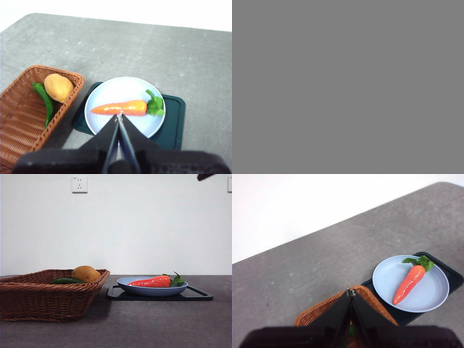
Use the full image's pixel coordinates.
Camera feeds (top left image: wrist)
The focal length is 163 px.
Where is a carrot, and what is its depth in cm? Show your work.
Pixel: (121, 108)
Opposite edges: (98, 106), (146, 108)
Span in pixels = sqrt((146 - 98)**2 + (108 - 106)**2) = 48 px
Actual span ~ 12.0 cm
Depth = focal length * actual span / span in pixels = 163 * 12.0 / 48 = 40.8 cm
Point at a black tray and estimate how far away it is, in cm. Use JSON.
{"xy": [174, 119], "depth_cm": 39.9}
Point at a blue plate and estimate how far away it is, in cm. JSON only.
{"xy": [109, 87], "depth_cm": 45.9}
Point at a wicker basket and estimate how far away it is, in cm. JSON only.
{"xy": [22, 116], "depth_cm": 43.7}
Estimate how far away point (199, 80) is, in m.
0.477
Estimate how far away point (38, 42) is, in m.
0.685
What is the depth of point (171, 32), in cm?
64.9
